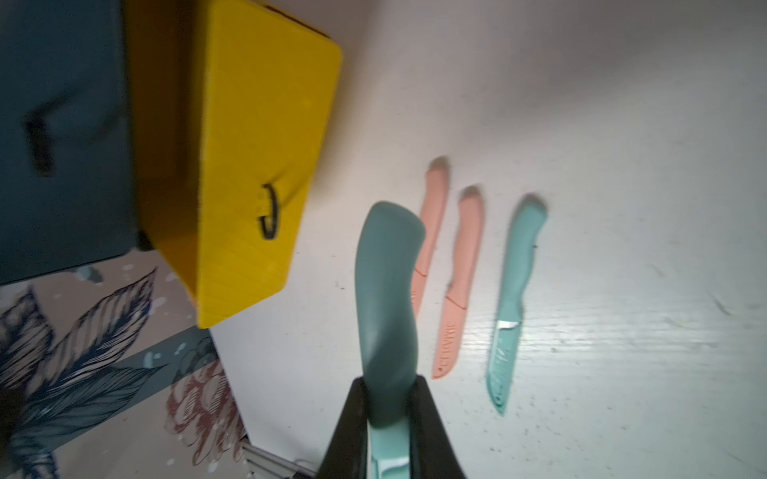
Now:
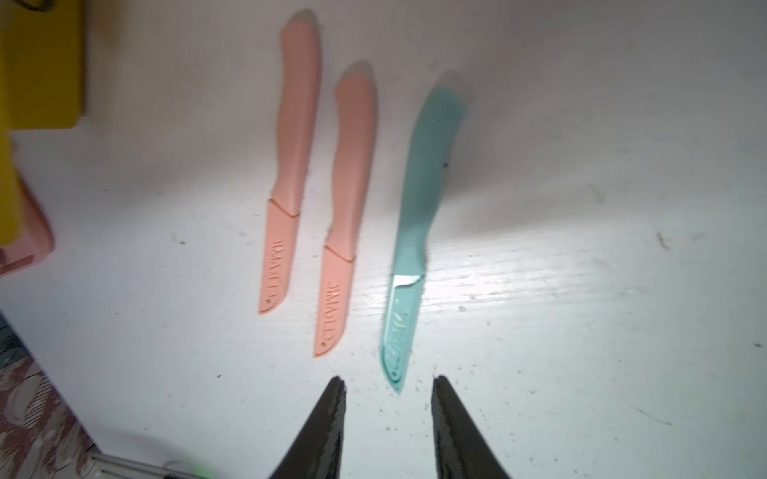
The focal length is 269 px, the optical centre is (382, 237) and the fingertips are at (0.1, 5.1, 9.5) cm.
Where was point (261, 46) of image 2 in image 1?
[411, 176]
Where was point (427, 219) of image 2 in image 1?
[522, 282]
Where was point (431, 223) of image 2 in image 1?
[525, 285]
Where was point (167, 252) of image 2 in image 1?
[330, 293]
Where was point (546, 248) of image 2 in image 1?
[621, 307]
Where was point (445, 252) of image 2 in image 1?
[537, 305]
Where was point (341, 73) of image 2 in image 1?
[462, 191]
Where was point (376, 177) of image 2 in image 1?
[483, 253]
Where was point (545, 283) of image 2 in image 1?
[623, 334]
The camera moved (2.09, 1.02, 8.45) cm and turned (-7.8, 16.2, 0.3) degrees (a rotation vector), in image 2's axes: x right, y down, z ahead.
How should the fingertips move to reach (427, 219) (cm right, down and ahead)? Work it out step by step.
In image 1: (522, 282)
Lens distortion: small, but non-square pixels can throw off triangulation
Depth by eye: about 13.7 cm
Right of the camera = (x - centre x) * depth / focal length = (427 - 382) * 13.7 / 269 = 2.3 cm
Down from the camera = (y - centre y) * depth / focal length = (219 - 237) * 13.7 / 269 = -0.9 cm
Offset = (right, down, depth) - fingertips = (2.3, -0.9, 13.7) - (0.1, 5.1, 9.5) = (2.2, -6.0, 4.2) cm
Would closing now pinch that exact spot? no
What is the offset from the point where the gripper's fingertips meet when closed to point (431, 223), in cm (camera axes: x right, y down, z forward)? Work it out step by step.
In image 1: (525, 285)
Lens distortion: small, but non-square pixels can throw off triangulation
Depth by eye: about 13.9 cm
Right of the camera = (x - centre x) * depth / focal length = (431 - 382) * 13.9 / 269 = 2.5 cm
Down from the camera = (y - centre y) * depth / focal length = (223 - 237) * 13.9 / 269 = -0.7 cm
Offset = (right, down, depth) - fingertips = (2.5, -0.7, 13.9) - (0.1, 5.1, 9.5) = (2.4, -5.8, 4.4) cm
Would closing now pinch that exact spot? no
